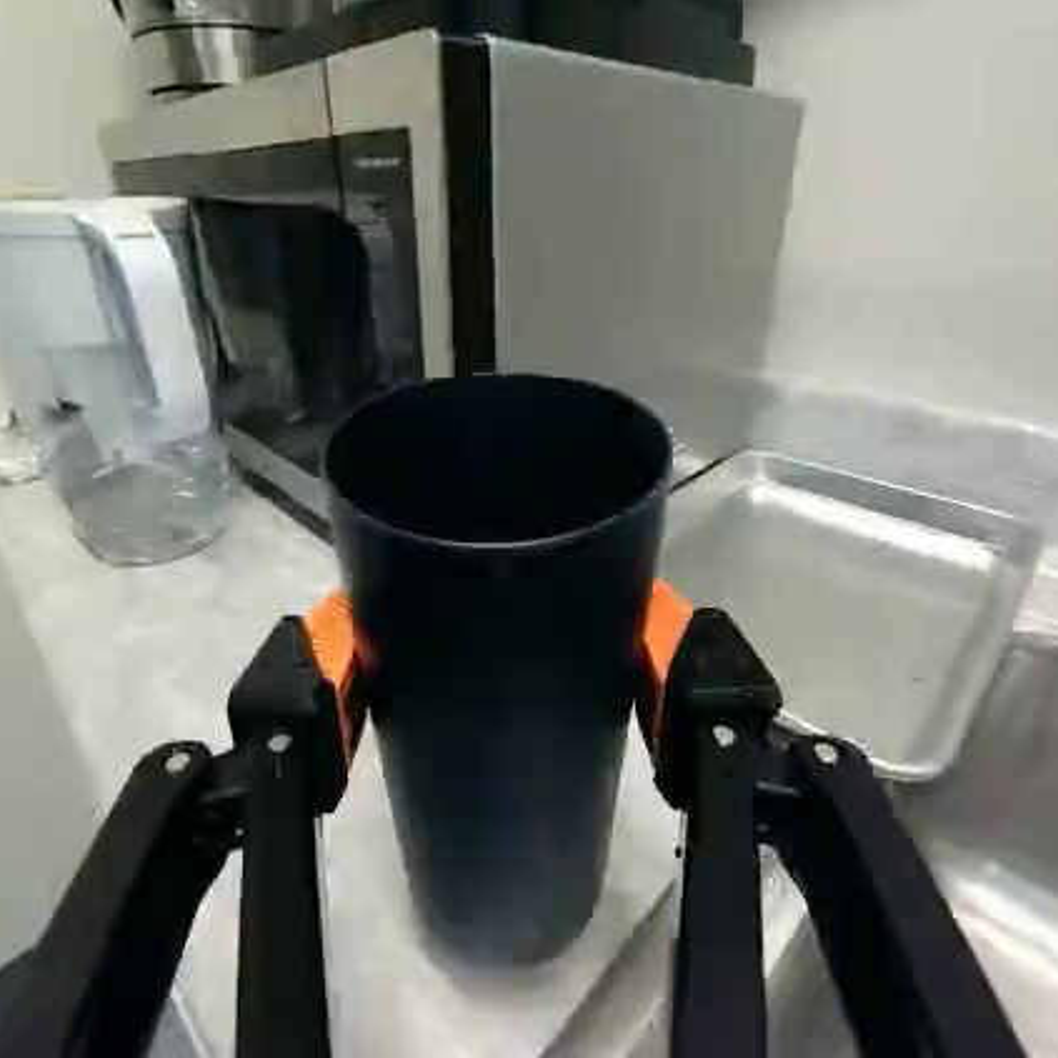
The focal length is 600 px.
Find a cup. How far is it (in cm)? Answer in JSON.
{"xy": [498, 711], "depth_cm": 11.9}
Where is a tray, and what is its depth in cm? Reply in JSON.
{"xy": [836, 594], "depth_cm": 42.6}
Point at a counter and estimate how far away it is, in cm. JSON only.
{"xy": [126, 636], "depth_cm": 40.2}
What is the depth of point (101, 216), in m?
0.345
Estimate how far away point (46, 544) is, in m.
0.514
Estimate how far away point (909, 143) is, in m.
0.476
